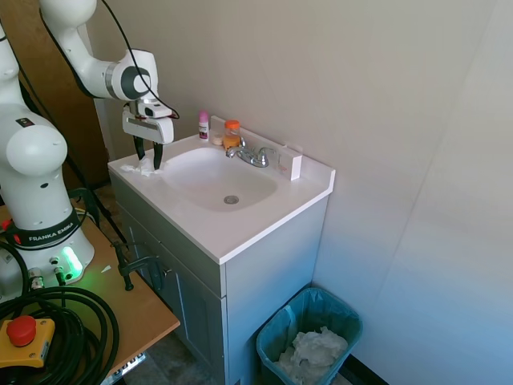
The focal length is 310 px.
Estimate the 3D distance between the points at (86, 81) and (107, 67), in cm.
6.8
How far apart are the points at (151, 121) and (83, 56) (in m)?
0.23
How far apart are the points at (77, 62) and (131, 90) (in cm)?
14.1
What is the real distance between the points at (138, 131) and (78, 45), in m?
0.28
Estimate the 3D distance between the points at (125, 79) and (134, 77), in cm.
2.4
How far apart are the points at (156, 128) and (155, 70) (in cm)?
16.3
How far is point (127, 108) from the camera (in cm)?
100.1
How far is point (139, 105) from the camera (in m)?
0.91
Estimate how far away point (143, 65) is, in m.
0.86
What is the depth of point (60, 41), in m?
0.72
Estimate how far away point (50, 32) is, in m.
0.71
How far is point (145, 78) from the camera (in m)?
0.85
